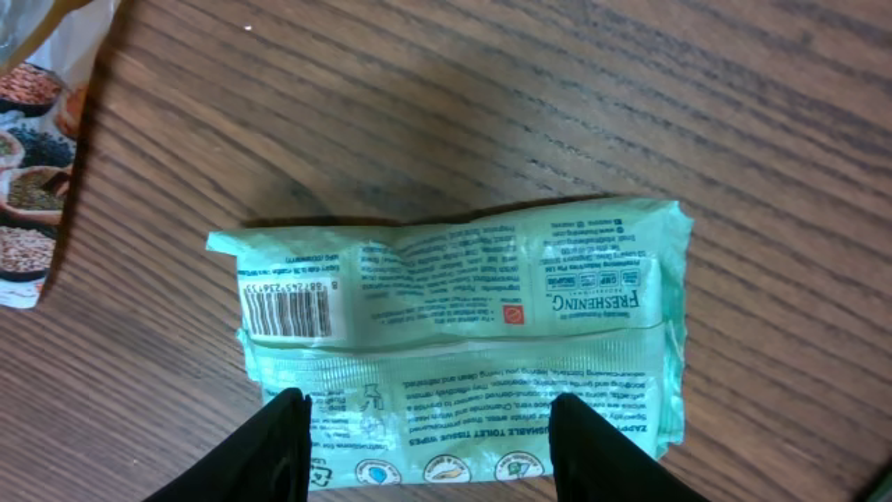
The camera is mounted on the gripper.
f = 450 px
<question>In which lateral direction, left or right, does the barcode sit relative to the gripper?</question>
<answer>The barcode? left.</answer>
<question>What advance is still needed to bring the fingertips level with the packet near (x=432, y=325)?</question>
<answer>Still 0.9 inches.</answer>
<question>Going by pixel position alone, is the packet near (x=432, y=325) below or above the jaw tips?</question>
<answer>The packet near (x=432, y=325) appears above the jaw tips in the 2D image.</answer>
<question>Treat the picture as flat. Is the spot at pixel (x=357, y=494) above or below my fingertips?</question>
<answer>In the picture, the spot at pixel (x=357, y=494) is below the fingertips.</answer>
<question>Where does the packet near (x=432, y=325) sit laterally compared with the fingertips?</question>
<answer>0.1 inches to the left, approximately.</answer>
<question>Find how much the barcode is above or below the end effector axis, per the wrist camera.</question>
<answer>It's 0.3 inches up.</answer>
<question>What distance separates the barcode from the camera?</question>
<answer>The barcode sits about 4.6 inches away.</answer>
